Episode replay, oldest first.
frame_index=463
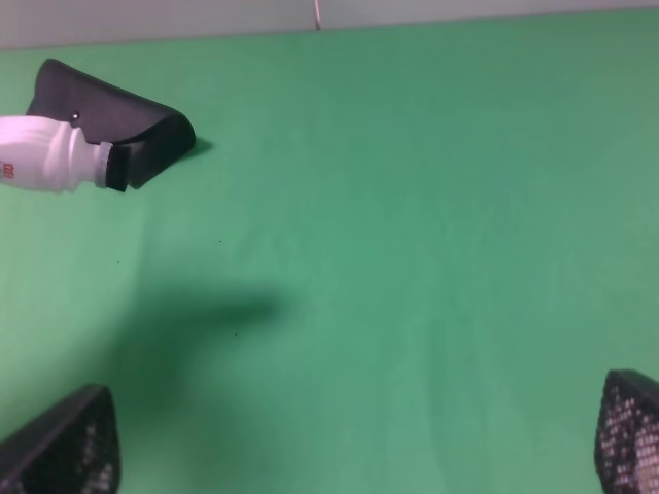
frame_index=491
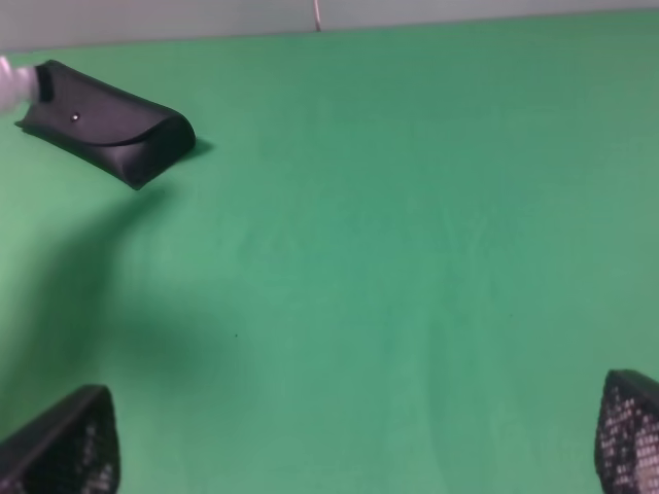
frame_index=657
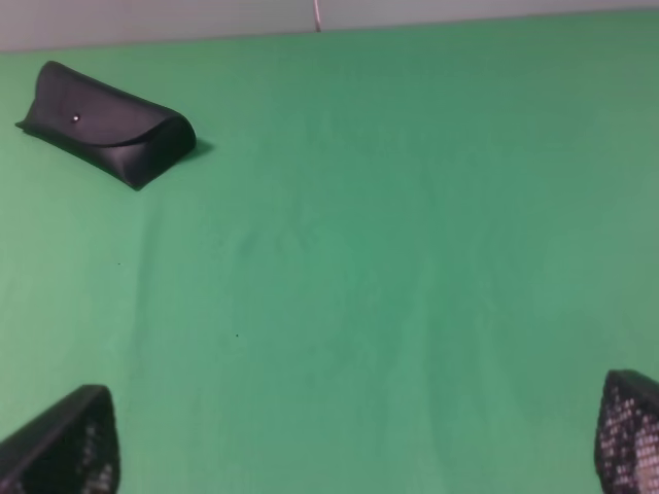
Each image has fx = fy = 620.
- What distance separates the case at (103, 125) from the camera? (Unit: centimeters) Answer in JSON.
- {"answer_cm": 53.5}
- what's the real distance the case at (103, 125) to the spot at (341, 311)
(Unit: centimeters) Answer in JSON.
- {"answer_cm": 27.3}
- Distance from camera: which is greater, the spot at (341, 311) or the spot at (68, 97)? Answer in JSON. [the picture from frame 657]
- {"answer": "spot at (68, 97)"}
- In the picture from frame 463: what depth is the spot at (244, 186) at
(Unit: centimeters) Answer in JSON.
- {"answer_cm": 51.9}
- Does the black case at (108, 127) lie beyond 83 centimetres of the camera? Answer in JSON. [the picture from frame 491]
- {"answer": false}
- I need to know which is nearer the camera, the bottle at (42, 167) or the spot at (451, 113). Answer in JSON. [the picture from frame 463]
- {"answer": "bottle at (42, 167)"}
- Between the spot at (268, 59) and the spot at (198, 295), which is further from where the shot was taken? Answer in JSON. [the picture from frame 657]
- {"answer": "spot at (268, 59)"}
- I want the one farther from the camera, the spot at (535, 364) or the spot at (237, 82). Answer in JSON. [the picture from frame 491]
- {"answer": "spot at (237, 82)"}
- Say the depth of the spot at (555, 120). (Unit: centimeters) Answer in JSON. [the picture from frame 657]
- {"answer_cm": 52.9}
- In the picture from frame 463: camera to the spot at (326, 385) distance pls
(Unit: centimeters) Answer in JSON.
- {"answer_cm": 39.0}
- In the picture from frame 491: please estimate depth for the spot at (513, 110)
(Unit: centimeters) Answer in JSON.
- {"answer_cm": 54.5}
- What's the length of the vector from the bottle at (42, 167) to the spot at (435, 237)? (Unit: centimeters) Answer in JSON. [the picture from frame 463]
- {"answer_cm": 26.6}
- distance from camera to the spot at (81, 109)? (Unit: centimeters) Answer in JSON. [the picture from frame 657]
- {"answer_cm": 55.0}
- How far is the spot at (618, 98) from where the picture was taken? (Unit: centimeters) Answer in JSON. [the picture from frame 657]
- {"answer_cm": 53.7}
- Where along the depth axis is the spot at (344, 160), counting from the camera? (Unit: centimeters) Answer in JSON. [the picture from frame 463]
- {"answer_cm": 52.7}
